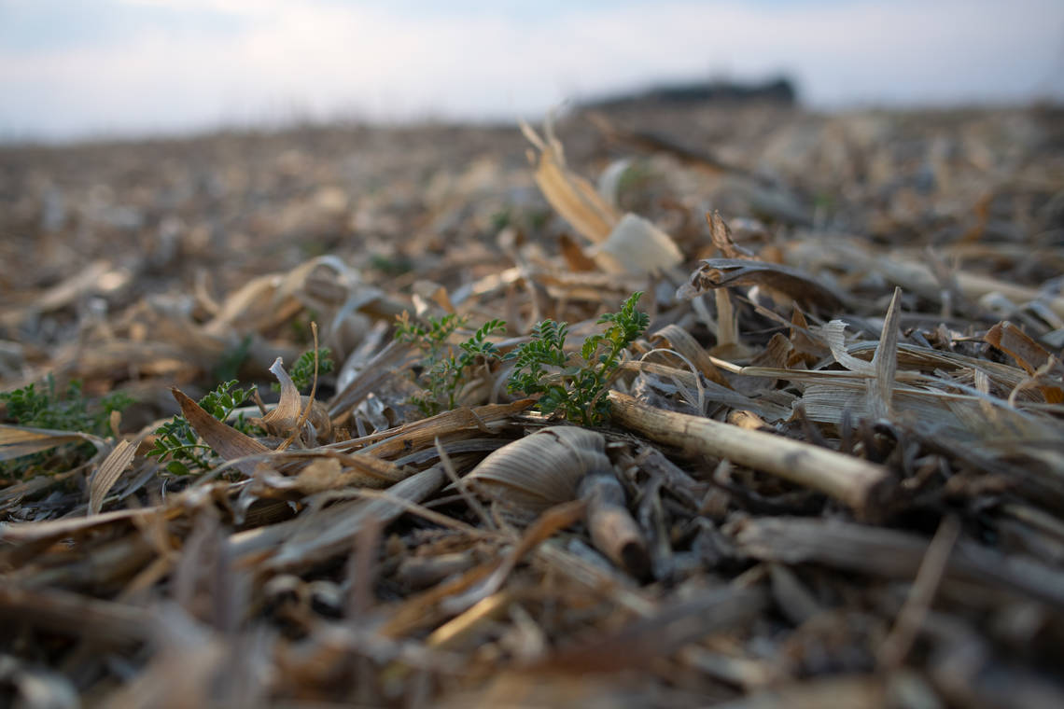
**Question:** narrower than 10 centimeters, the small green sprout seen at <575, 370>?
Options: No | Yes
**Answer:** Yes

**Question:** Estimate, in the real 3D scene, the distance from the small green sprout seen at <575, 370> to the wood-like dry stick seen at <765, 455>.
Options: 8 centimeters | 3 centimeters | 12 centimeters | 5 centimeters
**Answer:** 12 centimeters

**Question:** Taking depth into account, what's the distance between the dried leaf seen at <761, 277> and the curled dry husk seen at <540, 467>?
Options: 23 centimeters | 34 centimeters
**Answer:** 23 centimeters

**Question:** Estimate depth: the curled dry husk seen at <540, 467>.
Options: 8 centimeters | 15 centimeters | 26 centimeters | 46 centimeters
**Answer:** 46 centimeters

